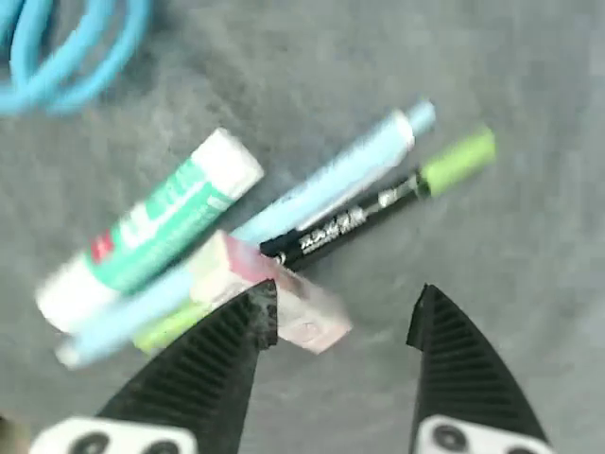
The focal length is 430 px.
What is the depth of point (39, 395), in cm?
15.9
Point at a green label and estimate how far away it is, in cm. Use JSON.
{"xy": [158, 227], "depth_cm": 13.0}
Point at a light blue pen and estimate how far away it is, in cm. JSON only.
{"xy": [374, 153], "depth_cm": 14.3}
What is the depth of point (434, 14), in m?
0.138
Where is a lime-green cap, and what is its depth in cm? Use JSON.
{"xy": [474, 151], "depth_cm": 14.9}
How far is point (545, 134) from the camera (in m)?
0.156
